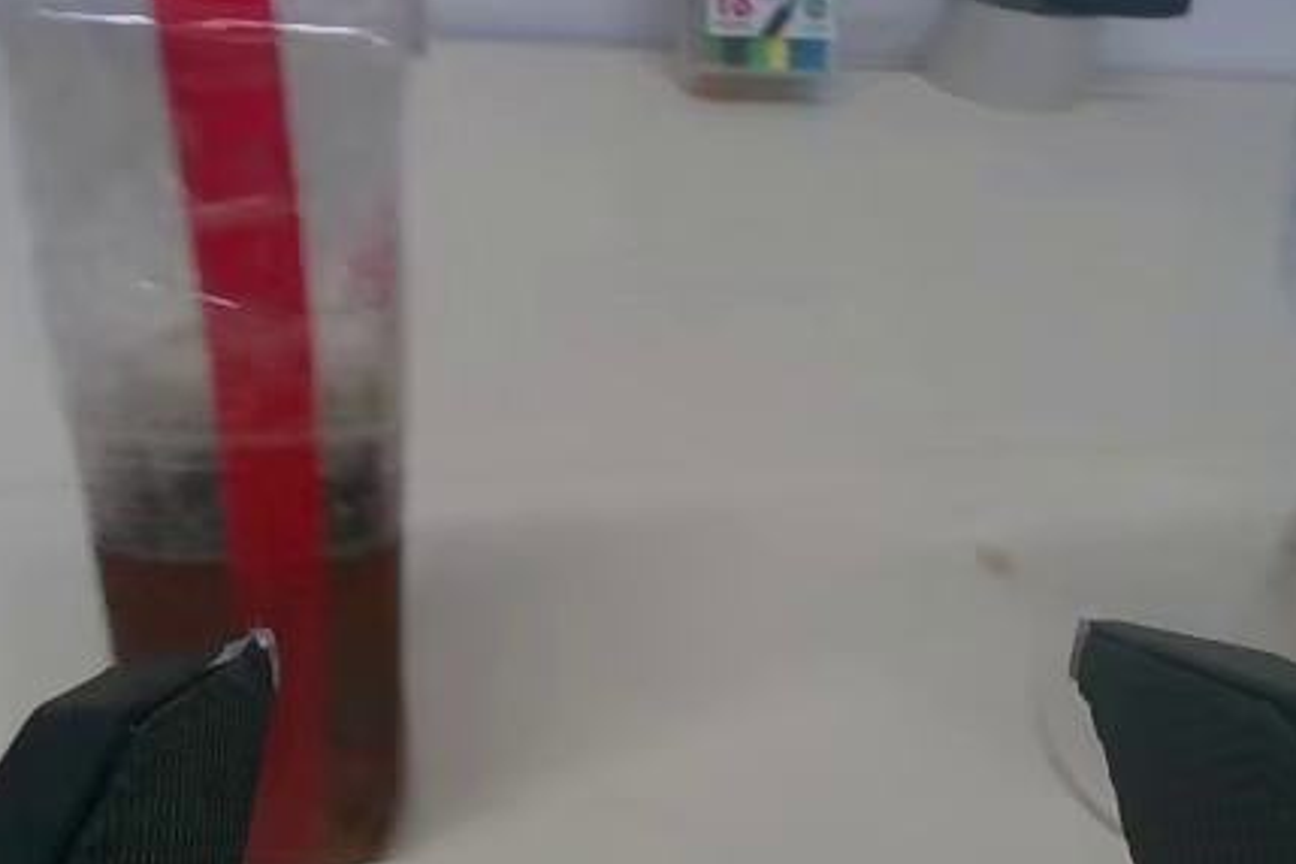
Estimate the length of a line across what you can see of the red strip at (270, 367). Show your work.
Physical size ≈ 1.2 cm
Opposite edges: (212, 375), (311, 363)
Size in pixels = sqrt((311 - 212)^2 + (375 - 363)^2) = 100 px
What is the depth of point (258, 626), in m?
0.162
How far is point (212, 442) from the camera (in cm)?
14.7
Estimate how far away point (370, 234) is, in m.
0.139
